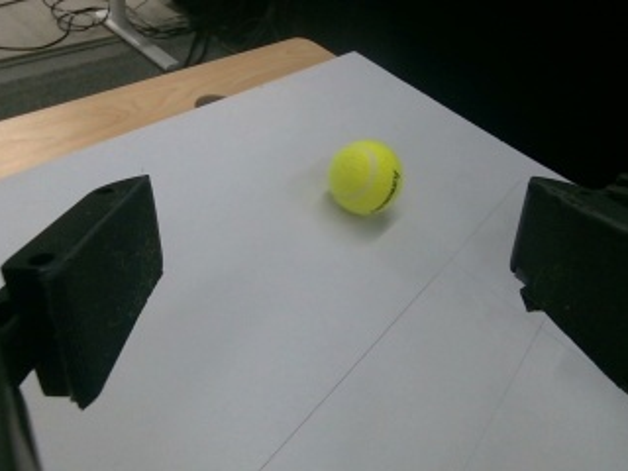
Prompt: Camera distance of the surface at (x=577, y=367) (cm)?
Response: 34.1

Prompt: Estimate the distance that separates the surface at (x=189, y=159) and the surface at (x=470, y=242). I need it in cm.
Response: 28.0

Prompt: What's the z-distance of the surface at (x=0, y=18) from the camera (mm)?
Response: 1767

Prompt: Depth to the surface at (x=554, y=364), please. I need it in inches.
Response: 13.3

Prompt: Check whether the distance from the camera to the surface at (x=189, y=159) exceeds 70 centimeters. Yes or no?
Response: No

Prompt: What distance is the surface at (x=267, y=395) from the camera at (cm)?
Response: 26.8

